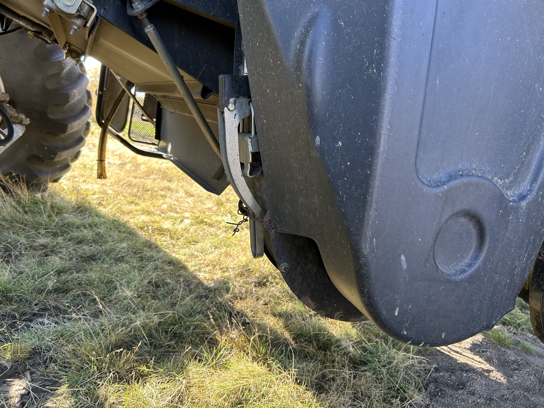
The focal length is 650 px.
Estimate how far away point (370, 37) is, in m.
2.428
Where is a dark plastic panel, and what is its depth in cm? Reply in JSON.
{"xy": [190, 146], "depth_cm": 451.2}
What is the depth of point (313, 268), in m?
3.105
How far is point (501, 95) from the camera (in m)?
2.545
